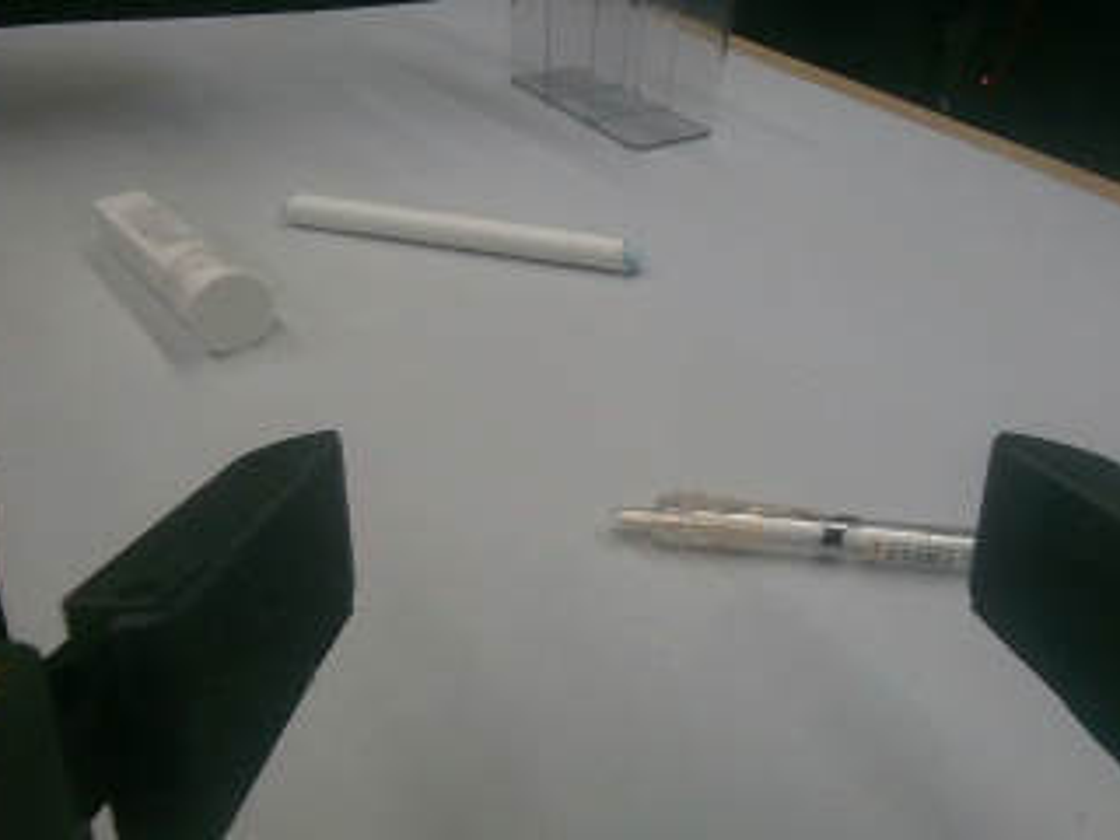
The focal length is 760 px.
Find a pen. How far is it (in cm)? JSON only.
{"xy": [792, 530], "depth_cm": 19.8}
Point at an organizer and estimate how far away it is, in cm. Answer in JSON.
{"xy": [621, 61], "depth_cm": 39.9}
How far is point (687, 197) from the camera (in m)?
0.364
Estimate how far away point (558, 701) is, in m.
0.163
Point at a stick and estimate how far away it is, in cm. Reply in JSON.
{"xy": [463, 229], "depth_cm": 30.0}
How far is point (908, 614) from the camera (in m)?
0.189
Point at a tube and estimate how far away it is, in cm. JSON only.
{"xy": [187, 271], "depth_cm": 23.5}
